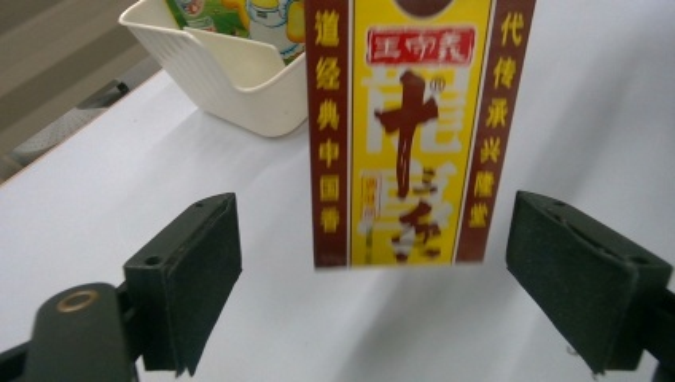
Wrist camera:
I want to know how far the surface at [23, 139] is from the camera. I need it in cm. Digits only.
109.3

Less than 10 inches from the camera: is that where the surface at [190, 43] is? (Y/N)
Y.

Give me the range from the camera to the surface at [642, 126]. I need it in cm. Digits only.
18.2

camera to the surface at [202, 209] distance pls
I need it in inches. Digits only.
3.5

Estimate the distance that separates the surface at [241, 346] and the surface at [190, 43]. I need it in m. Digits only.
0.169

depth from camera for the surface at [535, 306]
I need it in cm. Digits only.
14.1

